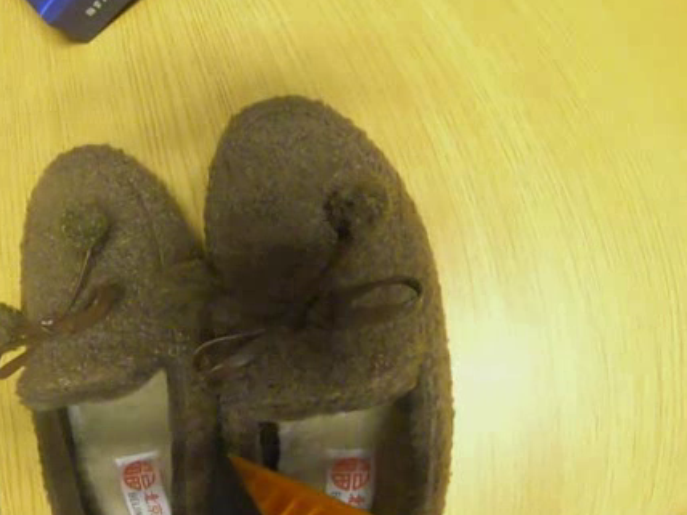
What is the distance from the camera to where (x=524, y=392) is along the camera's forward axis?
23.3 cm

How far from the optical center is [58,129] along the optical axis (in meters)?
0.261

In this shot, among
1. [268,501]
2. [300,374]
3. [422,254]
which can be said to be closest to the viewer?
[268,501]

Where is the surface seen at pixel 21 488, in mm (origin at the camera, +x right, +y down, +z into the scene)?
(-164, 153, 227)

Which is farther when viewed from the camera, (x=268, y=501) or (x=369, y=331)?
(x=369, y=331)

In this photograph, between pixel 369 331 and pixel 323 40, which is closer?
pixel 369 331

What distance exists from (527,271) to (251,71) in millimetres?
178

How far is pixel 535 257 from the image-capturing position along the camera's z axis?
241mm

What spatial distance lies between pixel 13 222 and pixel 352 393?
22.4 centimetres

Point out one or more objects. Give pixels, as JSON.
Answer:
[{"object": "wooden table", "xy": [586, 193]}]

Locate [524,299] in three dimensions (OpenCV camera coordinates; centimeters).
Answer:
(8.8, 2.1, 23.9)

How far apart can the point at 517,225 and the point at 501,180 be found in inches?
0.96

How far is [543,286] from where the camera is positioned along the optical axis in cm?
23.9

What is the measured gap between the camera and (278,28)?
26.4 centimetres

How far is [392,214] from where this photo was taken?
0.177 meters

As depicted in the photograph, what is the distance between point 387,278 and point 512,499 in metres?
0.157

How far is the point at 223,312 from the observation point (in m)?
0.173

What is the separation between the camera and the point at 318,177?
18.4 cm
